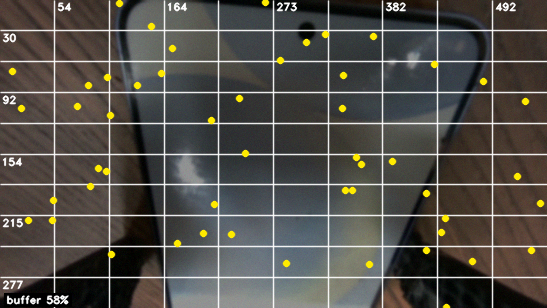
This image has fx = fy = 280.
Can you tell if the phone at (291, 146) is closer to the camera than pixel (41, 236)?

Yes

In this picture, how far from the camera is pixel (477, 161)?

7.9 centimetres

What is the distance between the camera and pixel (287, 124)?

6.5 centimetres

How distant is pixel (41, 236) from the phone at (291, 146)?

9.2 centimetres

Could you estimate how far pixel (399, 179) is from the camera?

7.4 centimetres

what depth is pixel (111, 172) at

8.1 centimetres

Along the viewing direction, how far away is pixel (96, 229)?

9.2 centimetres

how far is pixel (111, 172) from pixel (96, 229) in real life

2.5 centimetres

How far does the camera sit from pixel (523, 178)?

8.2 centimetres

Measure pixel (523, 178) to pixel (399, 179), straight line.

4.3 centimetres

